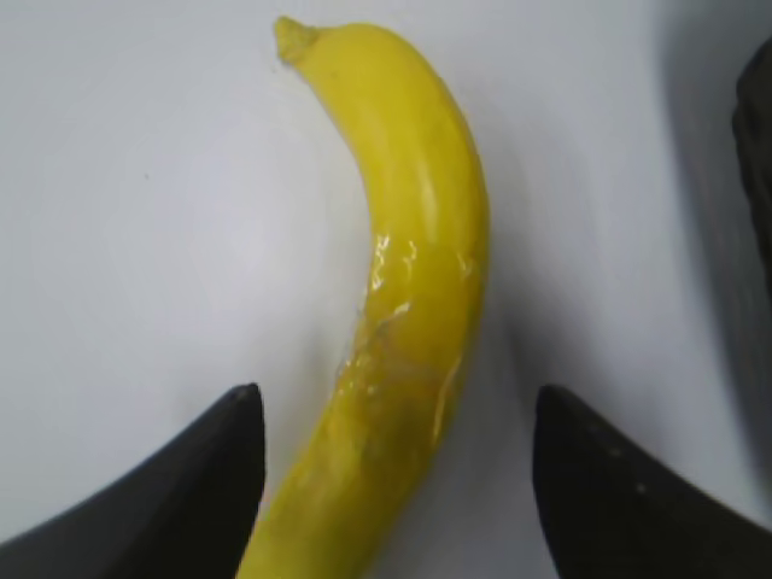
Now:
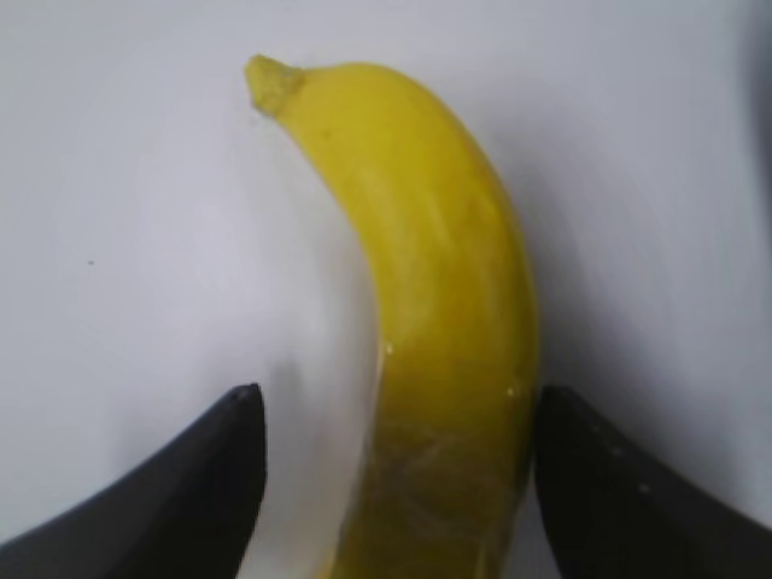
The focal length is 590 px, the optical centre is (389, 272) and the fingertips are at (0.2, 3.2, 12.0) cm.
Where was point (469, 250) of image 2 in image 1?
[438, 164]
